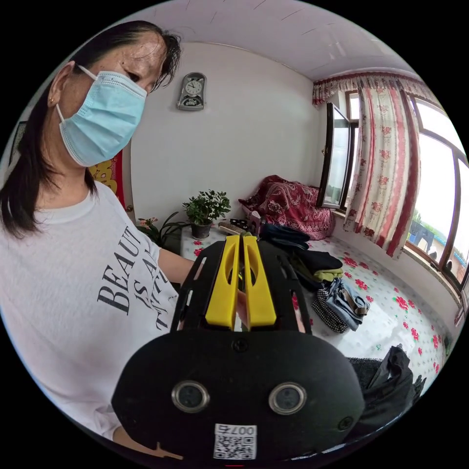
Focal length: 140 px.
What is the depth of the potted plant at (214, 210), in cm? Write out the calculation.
Physical size ≈ 38.6 cm
Edge pixels: (188, 218), (230, 206)
Size in the image = √((230 − 188)² + (218 − 206)²) = 44 px
Distance from the camera = focal length × physical size ÷ size in the image = 140 × 38.6 ÷ 44 = 122.8 cm
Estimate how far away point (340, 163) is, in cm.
144.4
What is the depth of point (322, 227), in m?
1.658
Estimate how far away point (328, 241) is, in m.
1.592
